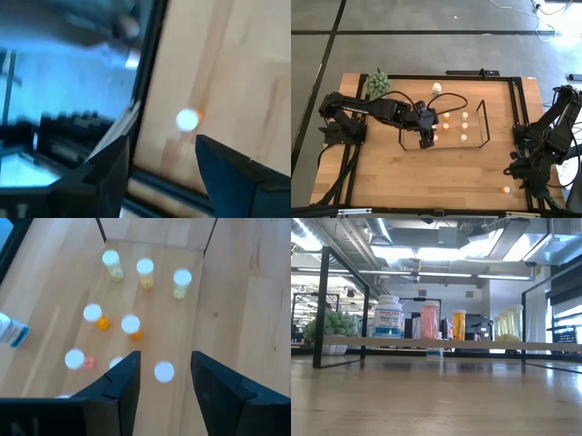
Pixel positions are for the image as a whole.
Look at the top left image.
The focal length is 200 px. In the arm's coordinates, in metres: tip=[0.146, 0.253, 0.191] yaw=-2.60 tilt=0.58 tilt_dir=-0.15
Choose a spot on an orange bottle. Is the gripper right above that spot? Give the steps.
Orange bottle: pixel (187, 119)
Going straight down, the gripper lands at: (216, 119)
Error right in the picture ≈ -0.026 m
Error up in the picture ≈ 0.004 m
Picture right, in the arm's axes = (cos(yaw), sin(yaw)) = (cos(-2.60), sin(-2.60)) = (-0.857, -0.516)
Picture up, in the arm's axes = (-sin(yaw), cos(yaw)) = (0.516, -0.857)
Move = error right * picture right + error up * picture up = -0.026 * (-0.857, -0.516) + 0.004 * (0.516, -0.857) = (0.024, 0.010) m
Goal = tip + move = (0.146, 0.253) + (0.024, 0.010) = (0.170, 0.263) m
Length of the move = sqrt(0.024^2 + 0.010^2) = 0.026 m
Lined up (within 0.02 m)? 0.026 >= 0.02, so no
